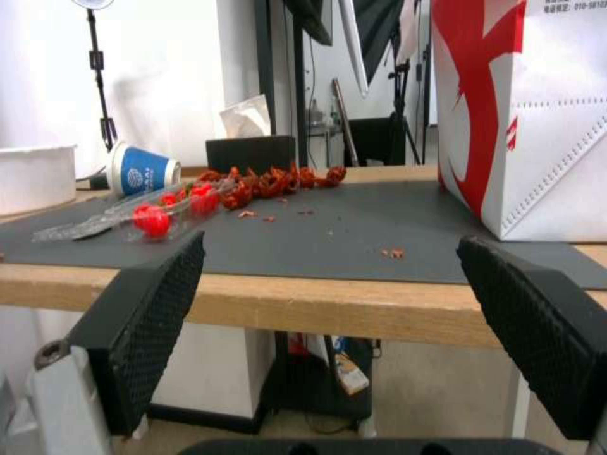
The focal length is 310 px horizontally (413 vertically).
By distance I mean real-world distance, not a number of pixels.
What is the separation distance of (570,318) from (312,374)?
1275 mm

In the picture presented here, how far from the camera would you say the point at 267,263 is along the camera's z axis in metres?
0.289

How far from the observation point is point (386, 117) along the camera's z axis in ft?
8.627

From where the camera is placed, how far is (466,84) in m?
0.350

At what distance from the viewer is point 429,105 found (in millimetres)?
2314

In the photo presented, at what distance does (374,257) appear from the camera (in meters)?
0.282

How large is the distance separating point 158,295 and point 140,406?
2.1 centimetres

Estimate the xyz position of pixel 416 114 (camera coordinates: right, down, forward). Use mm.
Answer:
(898, -655, 2363)

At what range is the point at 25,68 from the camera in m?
1.042

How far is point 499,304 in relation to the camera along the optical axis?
0.096 metres

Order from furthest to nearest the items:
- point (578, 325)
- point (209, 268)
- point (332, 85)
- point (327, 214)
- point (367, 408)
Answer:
point (332, 85), point (367, 408), point (327, 214), point (209, 268), point (578, 325)

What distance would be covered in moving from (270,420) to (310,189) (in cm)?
86.4

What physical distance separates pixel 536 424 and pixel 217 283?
1.287 meters

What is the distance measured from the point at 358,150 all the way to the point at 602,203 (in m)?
2.511

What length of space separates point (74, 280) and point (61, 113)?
102.4cm

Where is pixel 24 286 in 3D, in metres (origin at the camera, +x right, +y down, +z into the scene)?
(-0.271, 0.044, 0.301)

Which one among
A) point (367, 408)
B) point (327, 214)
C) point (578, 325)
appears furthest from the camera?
point (367, 408)

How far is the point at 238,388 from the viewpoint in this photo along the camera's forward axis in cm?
113.1

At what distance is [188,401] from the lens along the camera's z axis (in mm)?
1205

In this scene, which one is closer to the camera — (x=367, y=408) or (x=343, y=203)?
(x=343, y=203)

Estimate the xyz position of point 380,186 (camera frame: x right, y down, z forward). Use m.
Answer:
(0.149, -0.057, 0.577)

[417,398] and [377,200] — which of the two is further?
[417,398]

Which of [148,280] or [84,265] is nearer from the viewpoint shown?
[148,280]
